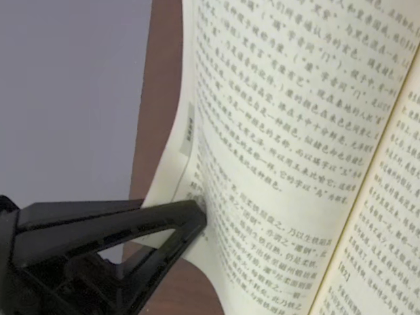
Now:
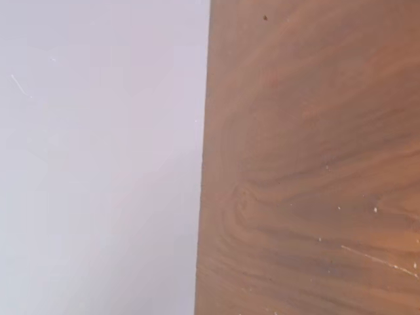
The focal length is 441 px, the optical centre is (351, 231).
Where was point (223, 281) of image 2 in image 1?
hidden
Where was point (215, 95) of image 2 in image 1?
[159, 38]
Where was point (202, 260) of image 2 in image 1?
hidden
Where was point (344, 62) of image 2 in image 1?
hidden
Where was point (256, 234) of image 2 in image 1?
hidden
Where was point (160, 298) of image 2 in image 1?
hidden
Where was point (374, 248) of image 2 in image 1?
hidden
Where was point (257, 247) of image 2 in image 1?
hidden
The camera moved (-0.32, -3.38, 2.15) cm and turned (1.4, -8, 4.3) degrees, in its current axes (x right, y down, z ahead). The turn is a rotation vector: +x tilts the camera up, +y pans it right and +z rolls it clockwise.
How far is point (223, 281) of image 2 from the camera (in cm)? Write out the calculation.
Same point in image 1: hidden, so can't triangulate
Depth ≈ 48.3 cm
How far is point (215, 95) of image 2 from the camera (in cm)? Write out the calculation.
Same point in image 1: (159, 38)
Lens distortion: small, but non-square pixels can throw off triangulation
Depth ≈ 56.7 cm
